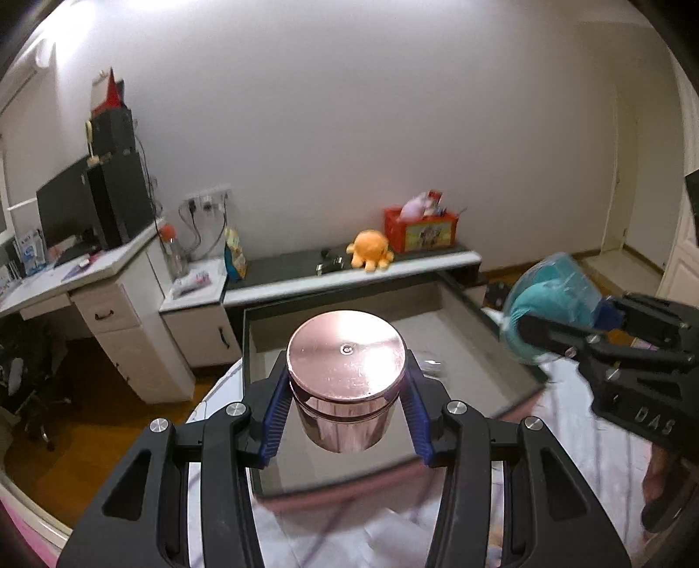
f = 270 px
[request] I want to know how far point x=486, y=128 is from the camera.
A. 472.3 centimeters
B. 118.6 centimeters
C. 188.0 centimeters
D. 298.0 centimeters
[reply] B.
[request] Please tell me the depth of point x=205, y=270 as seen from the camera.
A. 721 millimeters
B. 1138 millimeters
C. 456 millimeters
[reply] B.
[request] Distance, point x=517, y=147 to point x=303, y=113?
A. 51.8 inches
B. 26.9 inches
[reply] A.
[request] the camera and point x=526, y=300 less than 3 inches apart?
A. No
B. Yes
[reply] A.
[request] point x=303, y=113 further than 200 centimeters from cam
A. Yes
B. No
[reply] B.
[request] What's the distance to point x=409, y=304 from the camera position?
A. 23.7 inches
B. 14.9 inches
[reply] B.
